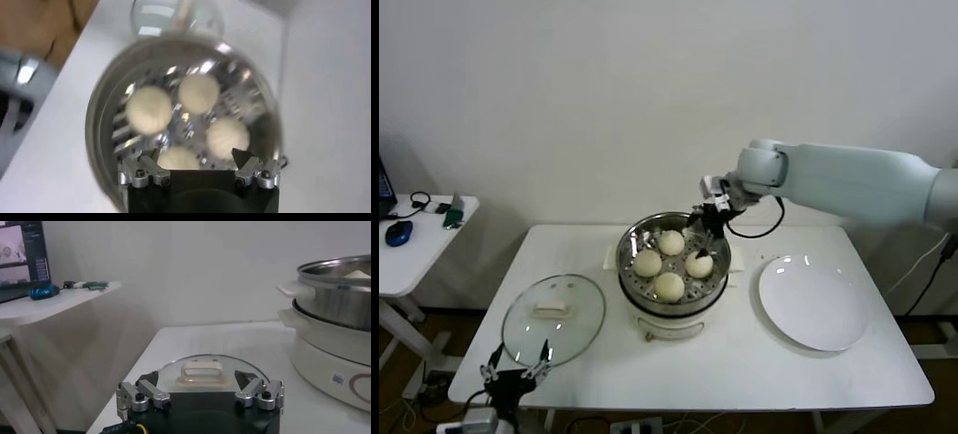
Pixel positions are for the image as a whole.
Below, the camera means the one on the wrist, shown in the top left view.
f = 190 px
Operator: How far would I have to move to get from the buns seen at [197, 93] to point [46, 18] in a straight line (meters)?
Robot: 1.354
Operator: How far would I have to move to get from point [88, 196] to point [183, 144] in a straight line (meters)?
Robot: 0.243
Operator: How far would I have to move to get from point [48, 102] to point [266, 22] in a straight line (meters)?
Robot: 0.721
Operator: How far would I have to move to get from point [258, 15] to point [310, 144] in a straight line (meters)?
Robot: 0.476
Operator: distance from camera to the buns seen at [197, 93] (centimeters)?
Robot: 33.2
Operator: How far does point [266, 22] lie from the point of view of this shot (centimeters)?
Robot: 69.5
